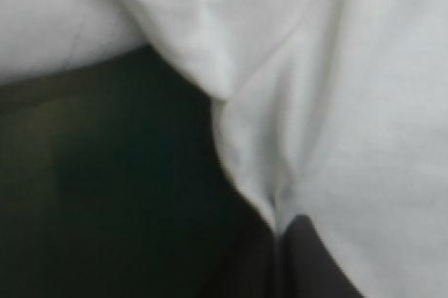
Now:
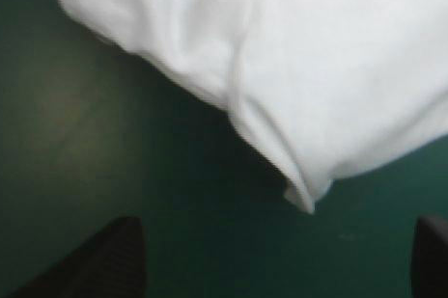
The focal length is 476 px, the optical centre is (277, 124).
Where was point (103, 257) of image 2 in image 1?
on the gripper
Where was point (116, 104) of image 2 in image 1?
out of view
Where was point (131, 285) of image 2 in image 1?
on the gripper
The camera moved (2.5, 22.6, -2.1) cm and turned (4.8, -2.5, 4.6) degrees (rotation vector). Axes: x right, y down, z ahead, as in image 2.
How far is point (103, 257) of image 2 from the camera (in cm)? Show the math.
Match in image 1: it moves with the camera, so can't triangulate
Depth by eye ≈ 9.5 cm
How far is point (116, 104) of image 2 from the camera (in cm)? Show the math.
Match in image 1: out of view, so can't triangulate
Depth by eye ≈ 17.8 cm
